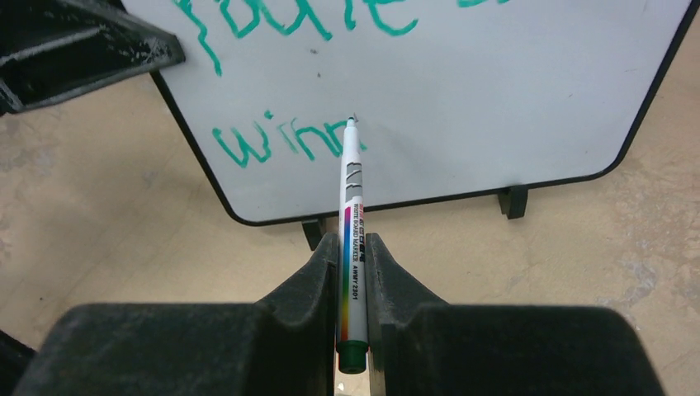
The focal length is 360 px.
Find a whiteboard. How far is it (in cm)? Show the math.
Position in the image: (494, 88)
Edge pixels: (173, 112), (643, 112)
Span in pixels = 643 - 173 = 470 px
True span ~ 29.6 cm
Depth = focal length * true span / span in pixels = 360 * 29.6 / 470 = 22.7 cm
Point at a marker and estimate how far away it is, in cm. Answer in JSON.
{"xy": [351, 338], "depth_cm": 10.7}
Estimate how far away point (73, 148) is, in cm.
34.0
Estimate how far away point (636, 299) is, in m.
0.280
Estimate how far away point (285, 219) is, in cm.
28.1
